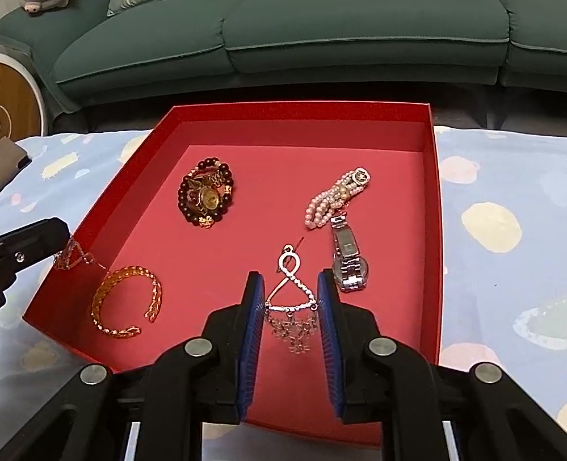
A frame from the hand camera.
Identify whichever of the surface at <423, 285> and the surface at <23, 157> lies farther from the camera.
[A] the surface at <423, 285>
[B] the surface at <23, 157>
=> B
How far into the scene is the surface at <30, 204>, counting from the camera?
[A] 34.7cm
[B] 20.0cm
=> A
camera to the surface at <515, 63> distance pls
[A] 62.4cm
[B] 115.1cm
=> A
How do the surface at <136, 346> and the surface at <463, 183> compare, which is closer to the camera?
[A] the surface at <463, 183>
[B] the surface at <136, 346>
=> B
